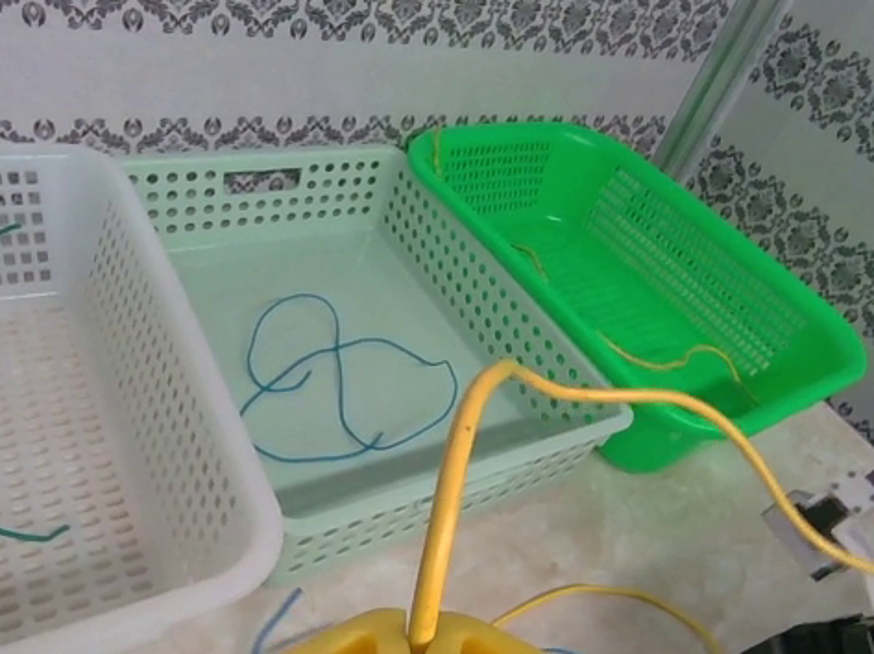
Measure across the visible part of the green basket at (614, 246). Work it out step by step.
Actual size ≈ 37.3 cm
Edges: (451, 127), (801, 408)
Size in pixels = √((801 - 451)² + (408 - 127)²) = 449 px
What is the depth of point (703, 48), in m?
0.762
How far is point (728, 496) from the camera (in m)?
0.562
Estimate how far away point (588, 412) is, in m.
0.499
